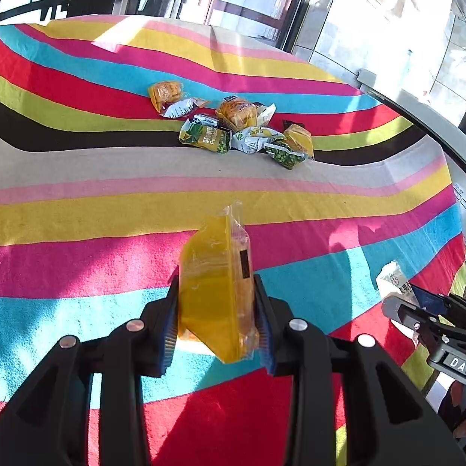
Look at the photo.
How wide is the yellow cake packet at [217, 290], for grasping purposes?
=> 34 mm
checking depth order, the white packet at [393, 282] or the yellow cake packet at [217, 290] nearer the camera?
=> The yellow cake packet
